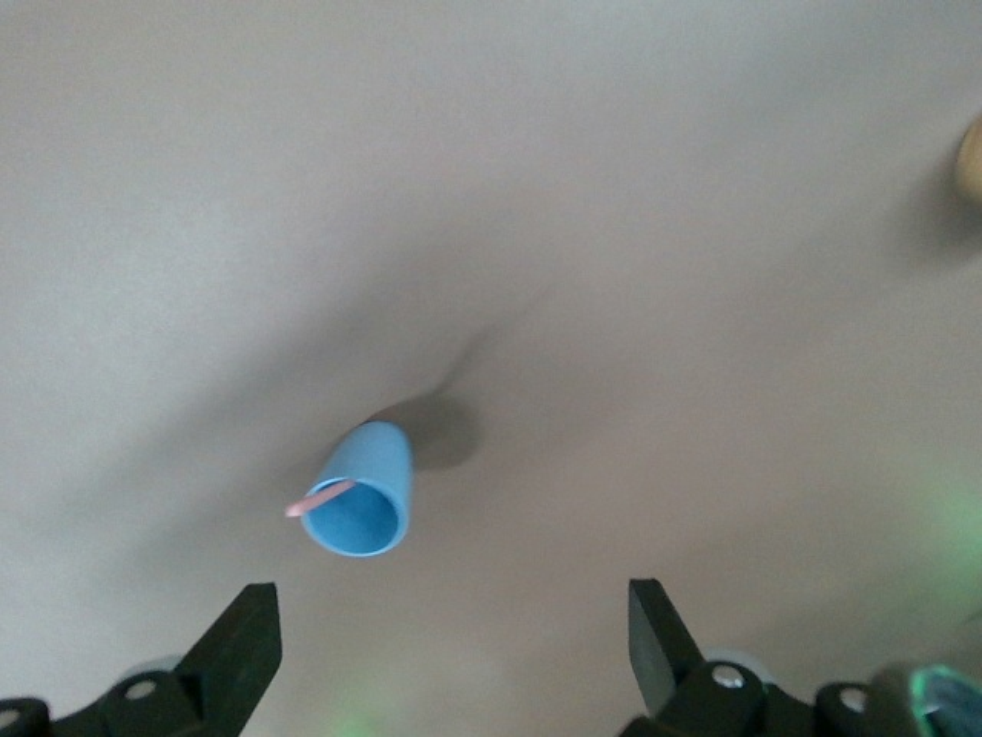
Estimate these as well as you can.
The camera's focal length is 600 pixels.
<question>which way to nudge the arm for the small light-blue handleless cup at (x=362, y=522), left or right
[1] left
[2] right</question>
<answer>1</answer>
<question>which way to nudge the arm for the pink chopstick at (x=335, y=490), left or right
[1] right
[2] left</question>
<answer>2</answer>
<question>Still short of the pink chopstick at (x=335, y=490) after the jaws advance 50 cm straight ahead?
[1] No
[2] Yes</question>
<answer>1</answer>
